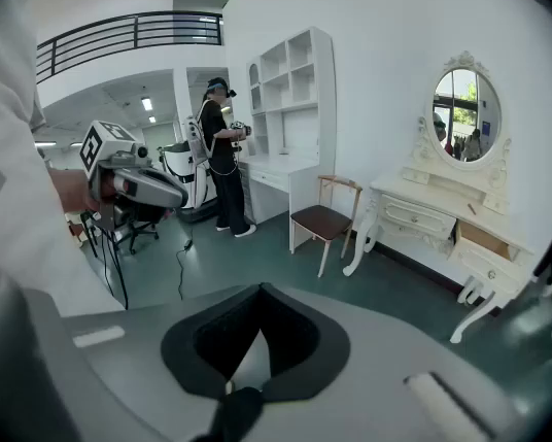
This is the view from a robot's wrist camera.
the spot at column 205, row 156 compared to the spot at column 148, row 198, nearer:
spot at column 148, row 198
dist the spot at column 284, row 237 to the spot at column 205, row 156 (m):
1.1
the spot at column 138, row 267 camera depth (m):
1.2
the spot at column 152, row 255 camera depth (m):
1.4
